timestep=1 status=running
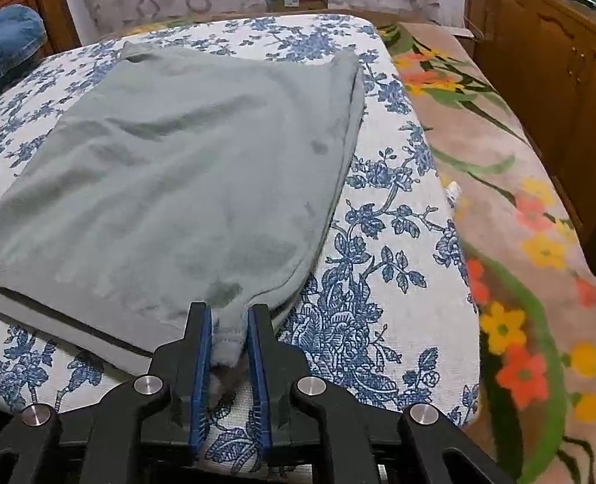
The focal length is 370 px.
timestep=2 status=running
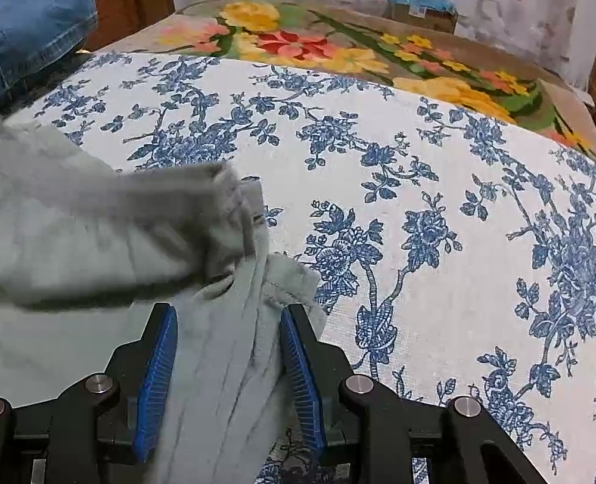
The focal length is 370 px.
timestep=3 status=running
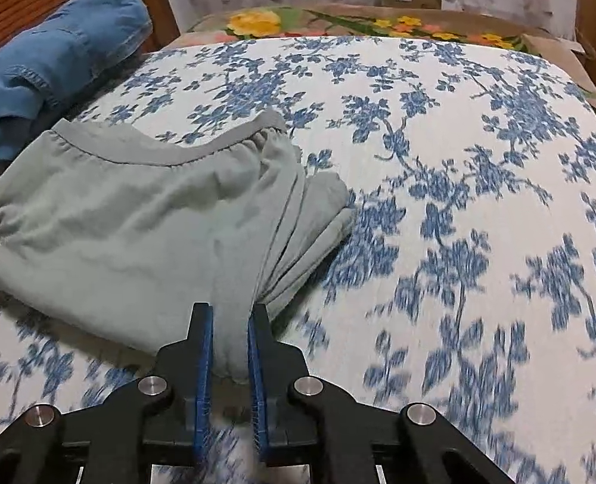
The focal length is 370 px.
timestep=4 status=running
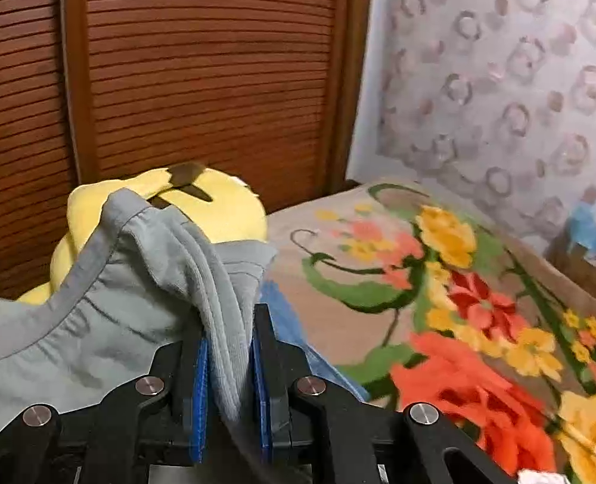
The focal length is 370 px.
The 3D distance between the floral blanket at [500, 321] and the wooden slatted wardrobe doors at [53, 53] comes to 1013 mm.
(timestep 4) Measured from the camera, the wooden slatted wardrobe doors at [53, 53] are 459 mm away.
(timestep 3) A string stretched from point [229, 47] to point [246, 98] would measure 126 mm.
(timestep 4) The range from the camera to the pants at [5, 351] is 132 mm.
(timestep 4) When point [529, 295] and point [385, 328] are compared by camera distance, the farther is point [529, 295].
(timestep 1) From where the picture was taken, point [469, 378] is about 124 mm away.
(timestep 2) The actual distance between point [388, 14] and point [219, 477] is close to 1839 mm.
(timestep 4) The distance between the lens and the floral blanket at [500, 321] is 726 mm.
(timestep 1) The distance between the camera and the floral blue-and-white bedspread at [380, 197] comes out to 197 mm.
